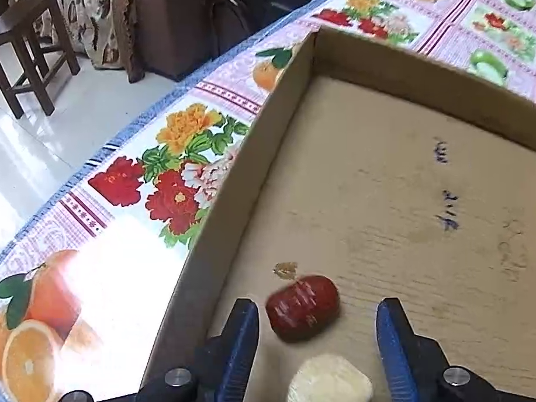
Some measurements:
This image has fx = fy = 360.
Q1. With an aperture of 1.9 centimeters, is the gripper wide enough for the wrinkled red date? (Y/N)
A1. N

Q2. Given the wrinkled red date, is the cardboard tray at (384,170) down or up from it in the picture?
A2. up

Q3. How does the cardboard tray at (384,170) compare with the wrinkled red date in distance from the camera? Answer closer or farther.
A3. farther

